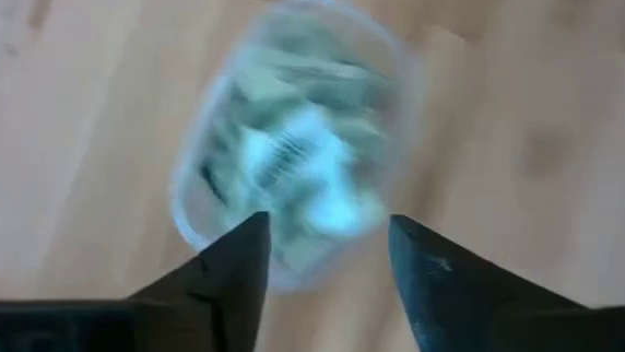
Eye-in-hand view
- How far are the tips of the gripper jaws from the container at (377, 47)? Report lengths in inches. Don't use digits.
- six inches
